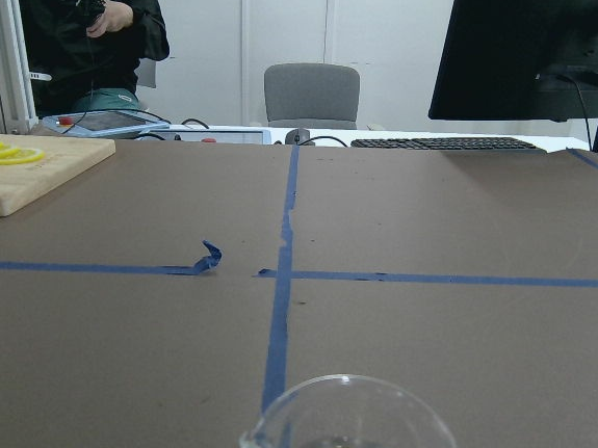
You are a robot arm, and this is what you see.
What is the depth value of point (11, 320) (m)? Around 0.270 m
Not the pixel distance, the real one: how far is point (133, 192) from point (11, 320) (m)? Around 0.227 m
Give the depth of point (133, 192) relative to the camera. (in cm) Around 48.0 cm
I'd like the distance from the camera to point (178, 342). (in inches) Around 10.1 in
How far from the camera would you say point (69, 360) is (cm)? Around 24.0 cm
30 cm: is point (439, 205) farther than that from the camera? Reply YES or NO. YES
